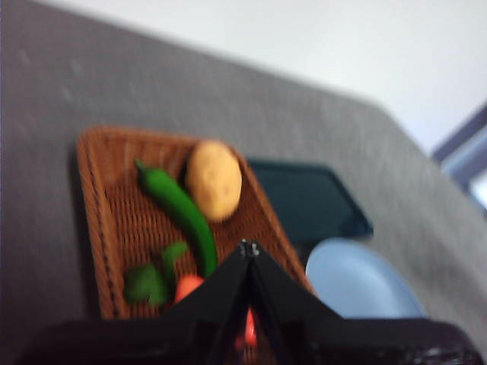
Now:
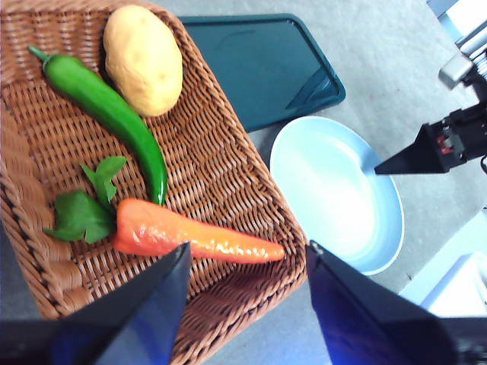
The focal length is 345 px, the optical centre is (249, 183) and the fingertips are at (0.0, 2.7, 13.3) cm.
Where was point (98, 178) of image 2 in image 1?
[167, 256]
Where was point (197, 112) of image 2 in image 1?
[249, 222]
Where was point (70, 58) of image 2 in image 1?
[161, 171]
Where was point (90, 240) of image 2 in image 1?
[152, 303]
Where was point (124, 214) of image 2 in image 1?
[182, 287]
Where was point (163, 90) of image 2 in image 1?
[225, 202]
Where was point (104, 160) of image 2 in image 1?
[170, 245]
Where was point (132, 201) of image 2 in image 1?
[190, 277]
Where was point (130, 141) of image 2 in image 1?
[192, 234]
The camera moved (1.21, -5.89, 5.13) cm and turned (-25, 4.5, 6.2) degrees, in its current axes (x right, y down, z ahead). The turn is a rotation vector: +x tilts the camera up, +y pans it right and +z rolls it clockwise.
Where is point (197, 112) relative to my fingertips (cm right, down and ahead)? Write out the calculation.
In image 1: (249, 222)
Lens distortion: small
With the camera's turn undone = (249, 222) rotated by (25, -4.5, -6.2) degrees = (217, 69)
Parallax in y = 69 − 112 = -43 px
Pixels from centre = 69 − 183 = -114 px
Depth = (focal length × move down − pixels from centre × move ahead) / parallax = (345 × (-5.89) − (-114) × 5.13) / (-43) = (-2032.05 − (-584.82)) / (-43) = -1447.23 / (-43) = 33.7 cm
Right of the camera = (x − centre x) × depth / focal length = (197 − 249) × 33.7 / 345 = -5.1 cm
Down from the camera = (y − centre y) × depth / focal length = (112 − 183) × 33.7 / 345 = -6.9 cm
From the fingertips = (right, down, depth) − fingertips = (-5.1, -6.9, 33.7) − (0.0, 2.7, 13.3) = (-5.1, -9.6, 20.4) cm
Would closing now pinch that exact spot? no
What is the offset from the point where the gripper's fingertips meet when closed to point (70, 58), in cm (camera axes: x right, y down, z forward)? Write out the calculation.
In image 1: (161, 171)
Lens distortion: small
With the camera's turn undone = (161, 171) rotated by (25, -4.5, -6.2) degrees = (109, 18)
Parallax in y = 18 − 58 = -40 px
Pixels from centre = 18 − 183 = -165 px
Depth = (focal length × move down − pixels from centre × move ahead) / parallax = (345 × (-5.89) − (-165) × 5.13) / (-40) = (-2032.05 − (-846.45)) / (-40) = -1185.6 / (-40) = 29.6 cm
Right of the camera = (x − centre x) × depth / focal length = (70 − 249) × 29.6 / 345 = -15.4 cm
Down from the camera = (y − centre y) × depth / focal length = (58 − 183) × 29.6 / 345 = -10.7 cm
From the fingertips = (right, down, depth) − fingertips = (-15.4, -10.7, 29.6) − (0.0, 2.7, 13.3) = (-15.4, -13.4, 16.3) cm
Would closing now pinch that exact spot? no
